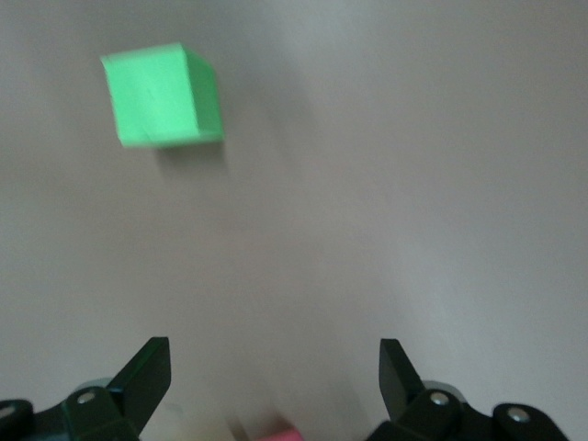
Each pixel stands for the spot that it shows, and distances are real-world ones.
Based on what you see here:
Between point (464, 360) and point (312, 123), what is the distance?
0.27 metres

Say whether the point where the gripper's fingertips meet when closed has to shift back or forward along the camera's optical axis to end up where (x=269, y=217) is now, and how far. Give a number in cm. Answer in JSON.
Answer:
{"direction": "forward", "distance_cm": 16.4}

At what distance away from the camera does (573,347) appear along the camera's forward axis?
12.89 inches

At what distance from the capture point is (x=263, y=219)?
12.95 inches

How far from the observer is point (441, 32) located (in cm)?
28.0

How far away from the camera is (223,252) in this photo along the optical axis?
34.0cm

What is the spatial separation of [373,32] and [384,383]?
0.26 metres

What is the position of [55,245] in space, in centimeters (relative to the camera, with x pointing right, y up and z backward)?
(-24.3, -2.2, -35.6)

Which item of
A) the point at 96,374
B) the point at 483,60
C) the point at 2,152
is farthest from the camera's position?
the point at 96,374

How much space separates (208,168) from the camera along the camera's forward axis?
1.061 feet

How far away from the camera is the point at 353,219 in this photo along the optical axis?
321mm

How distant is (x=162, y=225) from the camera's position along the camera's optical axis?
340 millimetres

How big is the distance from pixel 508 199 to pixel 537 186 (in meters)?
0.03

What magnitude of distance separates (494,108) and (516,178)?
0.202ft

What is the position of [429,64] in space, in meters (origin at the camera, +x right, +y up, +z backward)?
(0.107, 0.129, -0.286)

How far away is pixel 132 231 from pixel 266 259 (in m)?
0.13

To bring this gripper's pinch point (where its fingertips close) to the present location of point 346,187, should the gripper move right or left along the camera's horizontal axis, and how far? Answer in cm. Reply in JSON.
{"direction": "right", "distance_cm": 5.4}

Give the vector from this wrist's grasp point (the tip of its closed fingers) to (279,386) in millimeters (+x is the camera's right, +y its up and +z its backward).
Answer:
(-7, -106, -204)

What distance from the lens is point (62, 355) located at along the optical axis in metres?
0.39

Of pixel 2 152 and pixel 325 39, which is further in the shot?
pixel 2 152

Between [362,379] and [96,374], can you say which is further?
[96,374]

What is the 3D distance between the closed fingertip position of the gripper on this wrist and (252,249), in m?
0.18

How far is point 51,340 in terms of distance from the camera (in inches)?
15.02

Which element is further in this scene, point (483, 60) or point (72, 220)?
point (72, 220)

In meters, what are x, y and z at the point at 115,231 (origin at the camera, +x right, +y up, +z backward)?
(-0.177, -0.007, -0.346)

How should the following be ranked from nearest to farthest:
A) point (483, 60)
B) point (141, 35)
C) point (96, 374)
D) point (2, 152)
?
point (483, 60) < point (141, 35) < point (2, 152) < point (96, 374)

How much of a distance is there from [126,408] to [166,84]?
0.701ft
